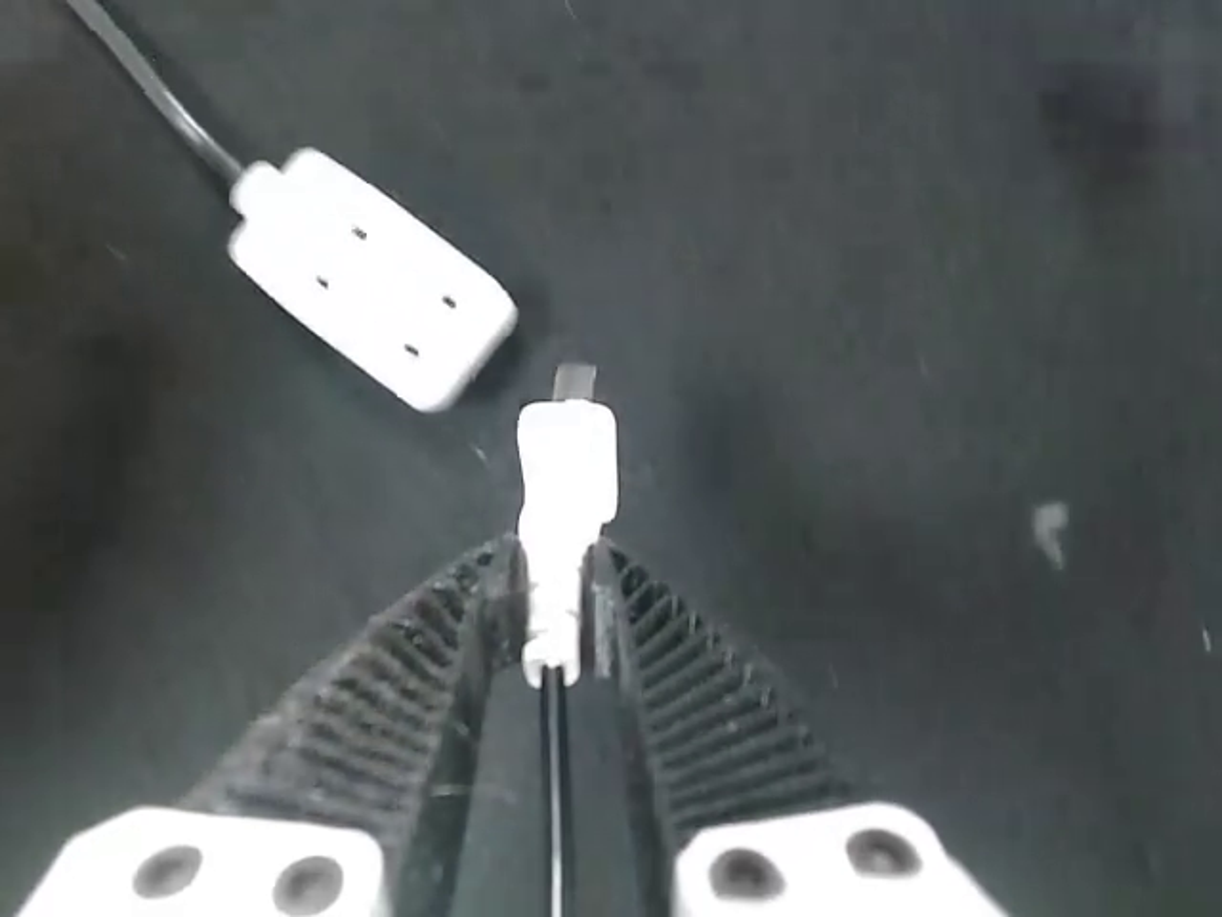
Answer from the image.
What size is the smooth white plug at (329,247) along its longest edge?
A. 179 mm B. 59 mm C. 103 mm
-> B.
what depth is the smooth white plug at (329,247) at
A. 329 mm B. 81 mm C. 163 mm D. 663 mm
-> C.
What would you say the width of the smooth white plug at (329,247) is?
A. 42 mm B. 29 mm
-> B.
